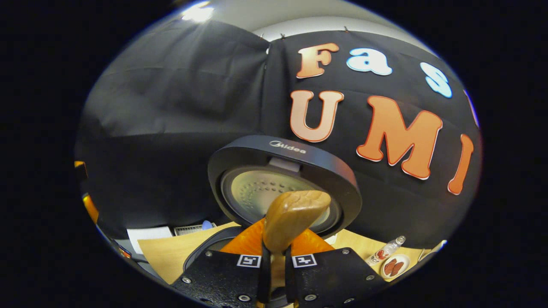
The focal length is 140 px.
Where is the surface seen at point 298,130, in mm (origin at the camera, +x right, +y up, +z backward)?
(119, 145, -669)

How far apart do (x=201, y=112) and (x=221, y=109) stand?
125 millimetres

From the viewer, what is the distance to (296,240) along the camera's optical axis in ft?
0.30

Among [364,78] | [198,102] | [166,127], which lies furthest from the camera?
[198,102]

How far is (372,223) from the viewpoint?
0.45 metres

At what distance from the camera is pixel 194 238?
0.41 metres

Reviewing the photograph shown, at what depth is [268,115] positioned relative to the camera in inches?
27.64

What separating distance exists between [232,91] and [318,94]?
1.550 feet

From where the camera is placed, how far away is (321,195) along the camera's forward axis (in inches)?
3.10

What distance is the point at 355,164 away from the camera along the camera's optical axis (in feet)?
1.70

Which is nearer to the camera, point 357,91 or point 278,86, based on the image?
point 357,91

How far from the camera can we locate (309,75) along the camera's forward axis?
21.38 inches

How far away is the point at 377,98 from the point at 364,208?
55.4cm

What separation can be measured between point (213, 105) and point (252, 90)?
266mm

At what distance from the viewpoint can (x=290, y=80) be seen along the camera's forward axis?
626 mm

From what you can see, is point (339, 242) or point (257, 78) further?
point (257, 78)

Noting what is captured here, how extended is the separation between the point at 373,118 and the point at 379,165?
8.62 inches

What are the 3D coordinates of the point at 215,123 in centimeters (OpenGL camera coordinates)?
(-36.3, 22.5, -76.2)

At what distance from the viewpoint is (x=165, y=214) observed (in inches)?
26.80

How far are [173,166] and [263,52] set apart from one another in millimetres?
980

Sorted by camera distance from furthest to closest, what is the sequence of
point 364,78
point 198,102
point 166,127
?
point 198,102, point 166,127, point 364,78

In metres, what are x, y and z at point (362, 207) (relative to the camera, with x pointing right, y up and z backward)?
(0.406, -0.267, -0.496)

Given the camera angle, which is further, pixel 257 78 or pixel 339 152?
pixel 257 78
